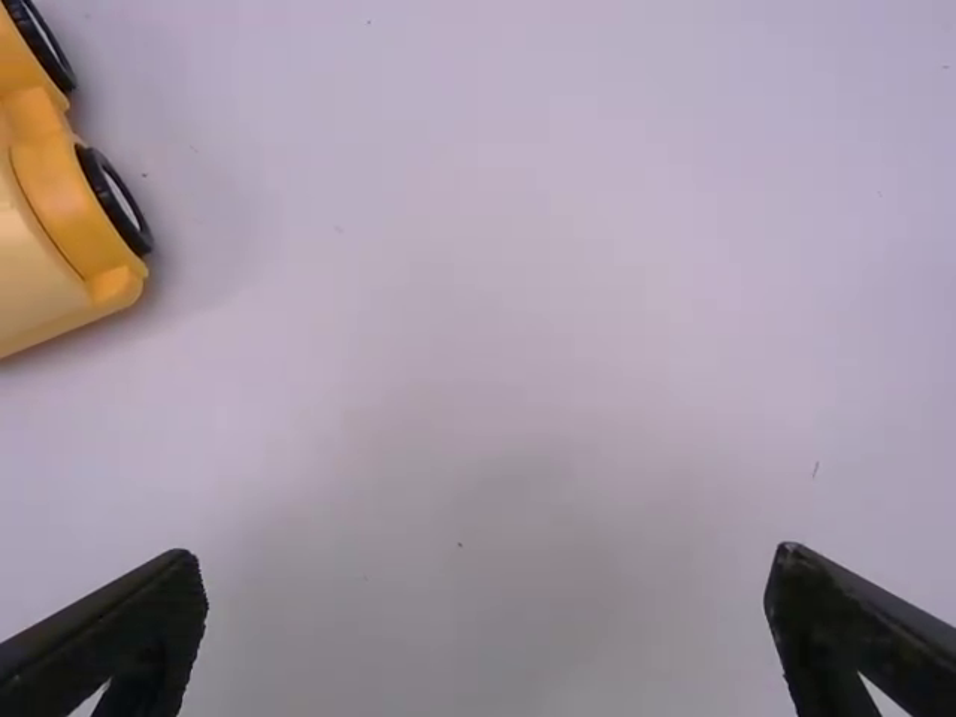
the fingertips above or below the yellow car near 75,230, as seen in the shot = Below.
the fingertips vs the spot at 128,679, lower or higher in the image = Higher.
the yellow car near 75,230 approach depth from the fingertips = 6 cm.
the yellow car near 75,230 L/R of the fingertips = Left.
